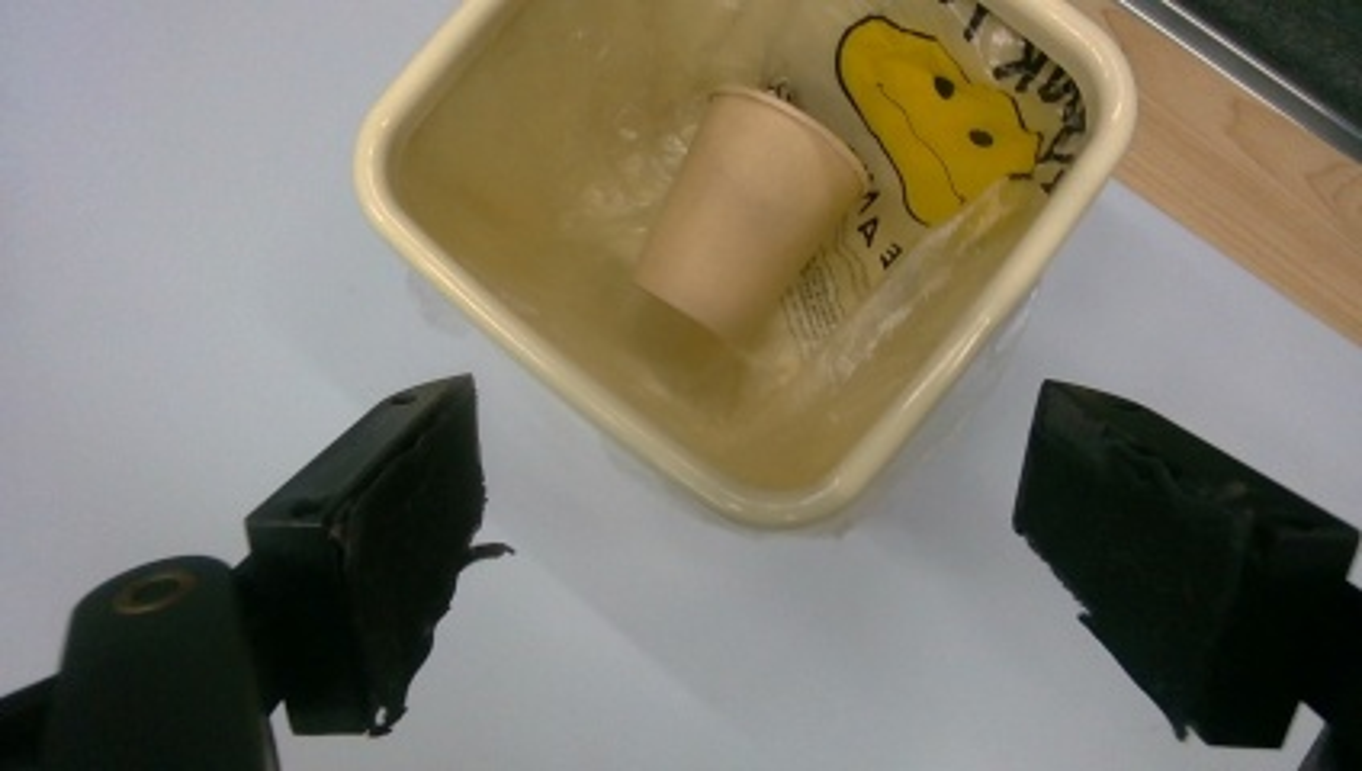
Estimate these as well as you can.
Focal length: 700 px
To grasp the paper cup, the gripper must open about 6 centimeters.
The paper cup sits 25 centimeters from the camera.
